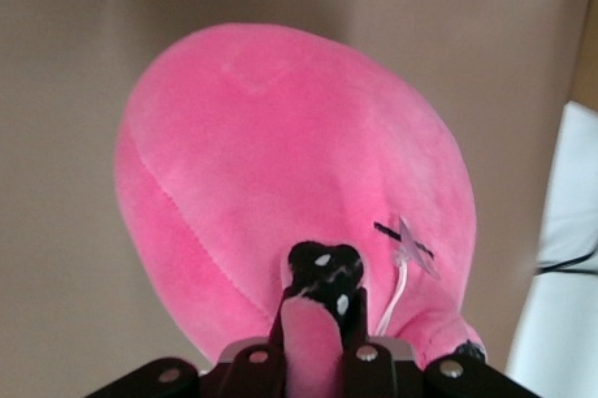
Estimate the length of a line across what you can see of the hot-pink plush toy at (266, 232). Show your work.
Actual span ≈ 14.5 cm
Opposite edges: (161, 297), (443, 125)
Span in pixels = √((443 − 161)² + (297 − 125)²) = 330 px
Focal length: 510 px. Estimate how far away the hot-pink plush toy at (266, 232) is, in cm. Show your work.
Depth = focal length × actual span / span in pixels = 510 × 14.5 / 330 = 22.4 cm
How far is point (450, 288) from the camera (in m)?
0.18
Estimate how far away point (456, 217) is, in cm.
21.3
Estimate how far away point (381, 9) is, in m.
0.46
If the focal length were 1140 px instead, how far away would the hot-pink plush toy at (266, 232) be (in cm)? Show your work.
Depth = focal length × actual span / span in pixels = 1140 × 14.5 / 330 = 50.1 cm
